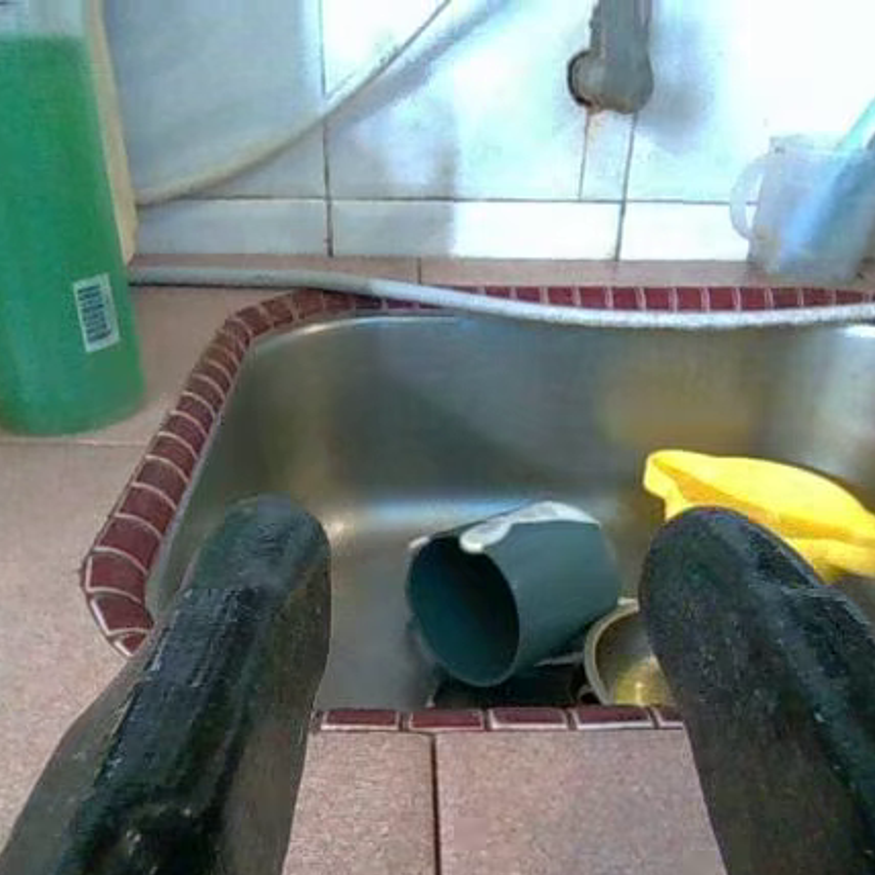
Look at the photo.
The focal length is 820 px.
### Planning a pinch grasp: is the dark teal cup narrower than the 10 centimeters finger gap? Yes or no? (Use 'absent' if it's out of view.)
yes

